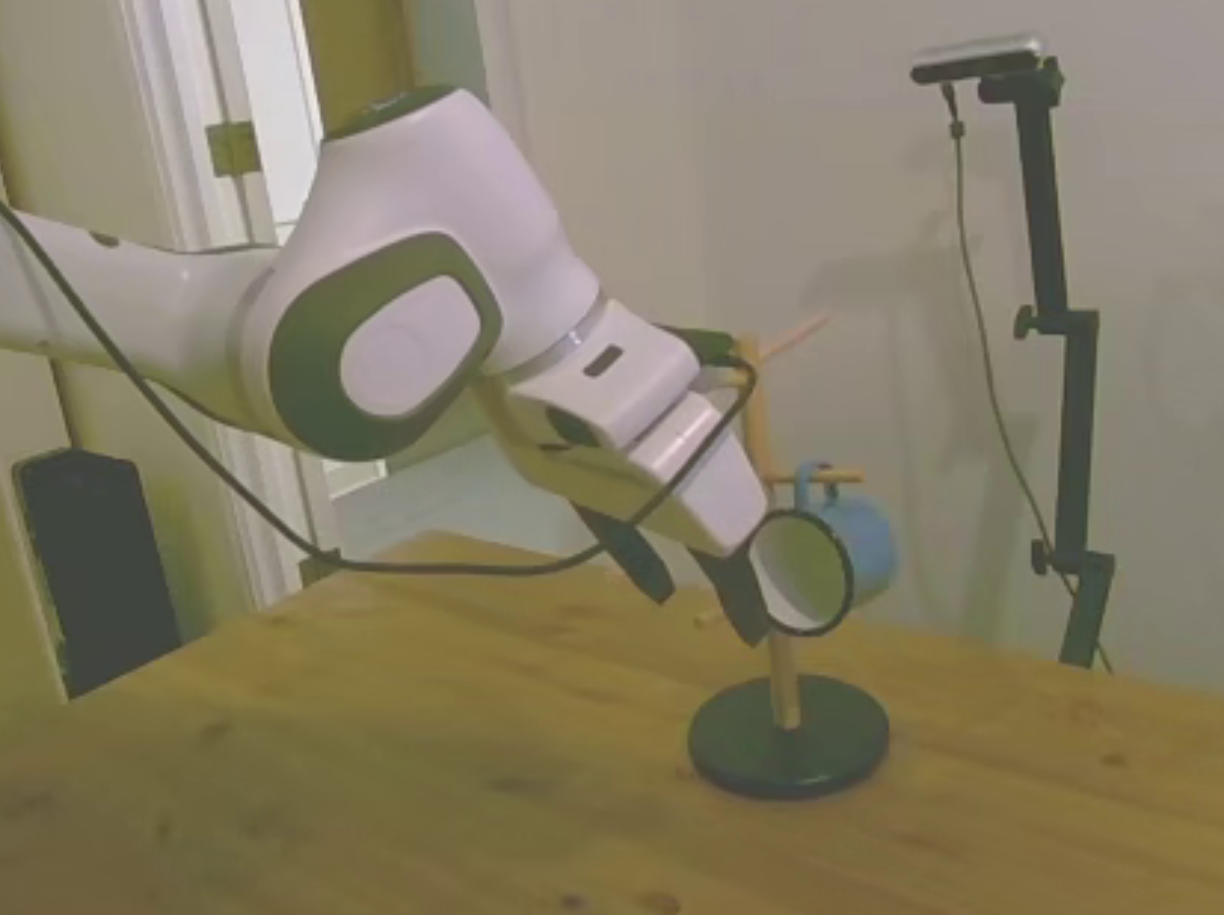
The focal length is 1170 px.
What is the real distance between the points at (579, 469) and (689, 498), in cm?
10.0
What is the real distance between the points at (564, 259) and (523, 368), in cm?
5.7
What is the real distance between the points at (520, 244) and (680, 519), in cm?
15.6
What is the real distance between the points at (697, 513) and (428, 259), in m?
0.17
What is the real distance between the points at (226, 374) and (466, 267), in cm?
12.2
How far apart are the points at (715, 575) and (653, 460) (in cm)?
10.6
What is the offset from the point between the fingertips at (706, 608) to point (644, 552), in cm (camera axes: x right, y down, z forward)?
-3.6, -3.1, 1.9
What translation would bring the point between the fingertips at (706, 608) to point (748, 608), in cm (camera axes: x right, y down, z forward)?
1.8, -0.9, -5.1
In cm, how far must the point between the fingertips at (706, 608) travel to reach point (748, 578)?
6.6
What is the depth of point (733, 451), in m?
0.56
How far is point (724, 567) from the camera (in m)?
0.62
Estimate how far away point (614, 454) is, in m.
0.56
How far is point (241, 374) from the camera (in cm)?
51.3
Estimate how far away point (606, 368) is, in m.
0.56
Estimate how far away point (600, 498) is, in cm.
64.1
